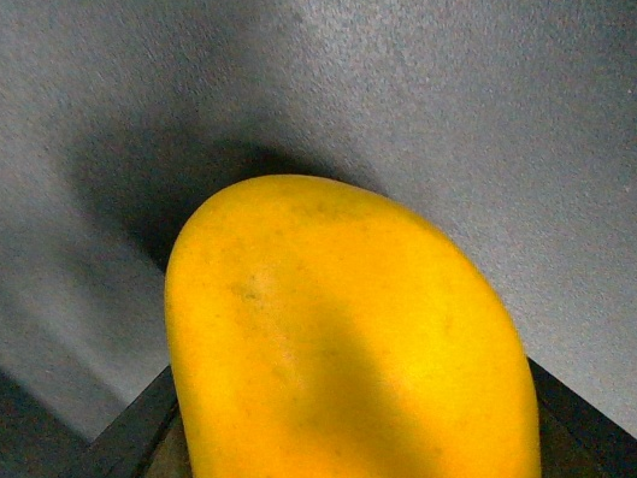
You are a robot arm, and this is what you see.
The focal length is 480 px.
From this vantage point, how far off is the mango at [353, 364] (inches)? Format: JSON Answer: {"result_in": 2.6}
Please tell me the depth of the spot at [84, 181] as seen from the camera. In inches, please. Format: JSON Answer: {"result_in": 3.5}
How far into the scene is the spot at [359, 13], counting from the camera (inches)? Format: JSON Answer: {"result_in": 3.3}
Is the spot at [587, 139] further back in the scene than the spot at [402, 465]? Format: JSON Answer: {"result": true}
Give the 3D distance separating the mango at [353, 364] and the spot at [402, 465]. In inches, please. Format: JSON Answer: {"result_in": 0.6}
